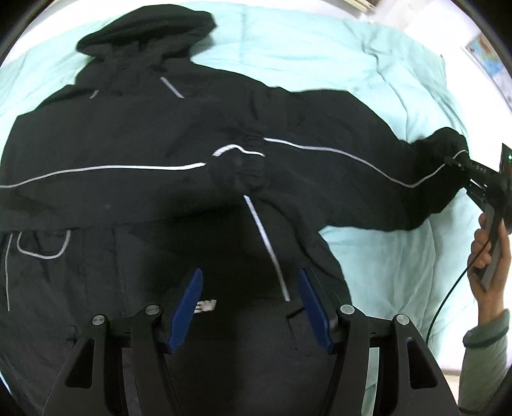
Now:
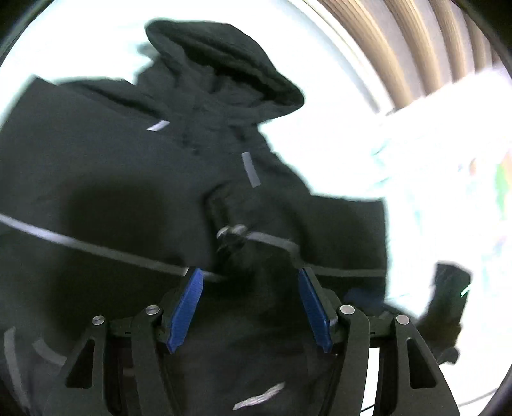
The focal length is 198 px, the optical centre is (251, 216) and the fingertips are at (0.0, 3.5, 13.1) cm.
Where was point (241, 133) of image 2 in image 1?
[160, 66]
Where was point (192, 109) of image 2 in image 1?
[115, 72]
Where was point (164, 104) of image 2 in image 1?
[96, 81]
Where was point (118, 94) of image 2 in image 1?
[63, 94]
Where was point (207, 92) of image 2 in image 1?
[128, 57]
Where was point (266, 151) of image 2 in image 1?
[185, 67]
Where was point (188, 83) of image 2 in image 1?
[110, 60]
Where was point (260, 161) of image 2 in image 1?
[180, 77]
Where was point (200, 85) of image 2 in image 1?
[123, 56]
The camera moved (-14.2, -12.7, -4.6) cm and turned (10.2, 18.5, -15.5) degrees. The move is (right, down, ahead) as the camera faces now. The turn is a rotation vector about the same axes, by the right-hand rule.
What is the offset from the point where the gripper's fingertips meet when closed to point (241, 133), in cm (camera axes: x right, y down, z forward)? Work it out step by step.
Same point in image 1: (160, 66)
Lens distortion: too large to triangulate
Estimated depth ≈ 26.4 cm
Right of the camera ≈ -1.3 cm
Down from the camera ≈ -11.9 cm
Offset = (right, down, depth) − fingertips = (-1.3, -11.9, 26.4) − (0.0, 3.5, 13.1) = (-1.3, -15.4, 13.3) cm
If I closed now, would that point be between the fingertips? no
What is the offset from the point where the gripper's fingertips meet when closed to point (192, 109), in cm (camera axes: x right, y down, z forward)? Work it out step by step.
Same point in image 1: (115, 72)
Lens distortion: too large to triangulate
Estimated depth ≈ 22.3 cm
Right of the camera ≈ -7.7 cm
Down from the camera ≈ -14.1 cm
Offset = (right, down, depth) − fingertips = (-7.7, -14.1, 22.3) − (0.0, 3.5, 13.1) = (-7.7, -17.6, 9.2) cm
If I closed now, would that point be between the fingertips? no
